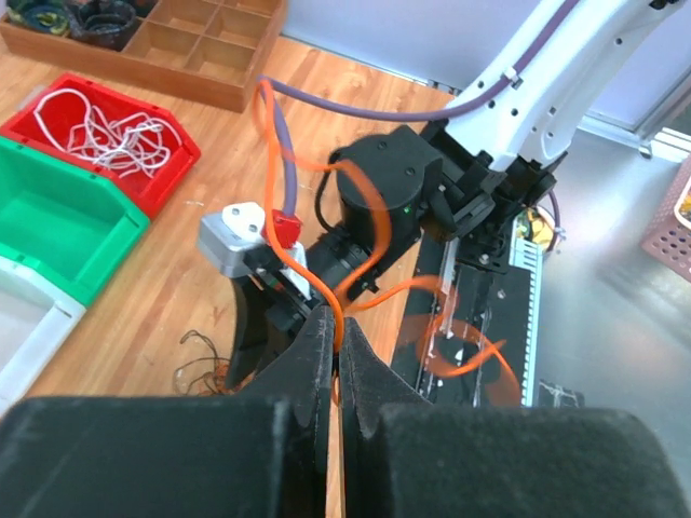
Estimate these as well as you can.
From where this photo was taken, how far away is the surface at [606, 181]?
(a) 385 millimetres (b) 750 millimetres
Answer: b
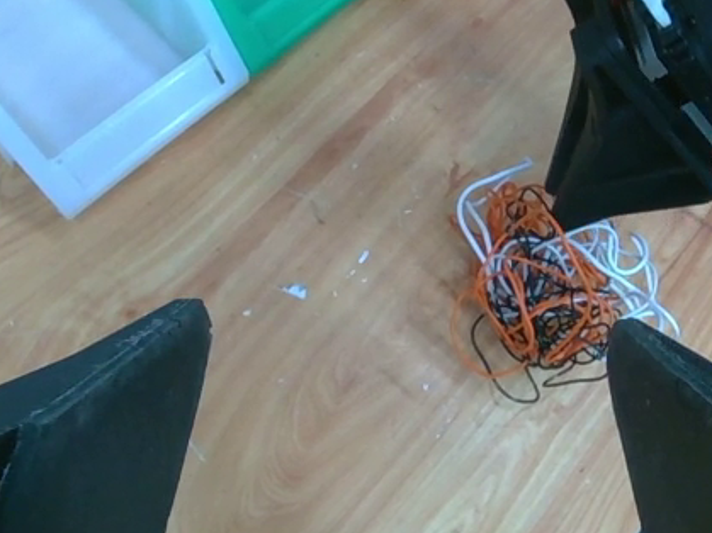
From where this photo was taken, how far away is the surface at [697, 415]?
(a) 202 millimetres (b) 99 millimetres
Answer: b
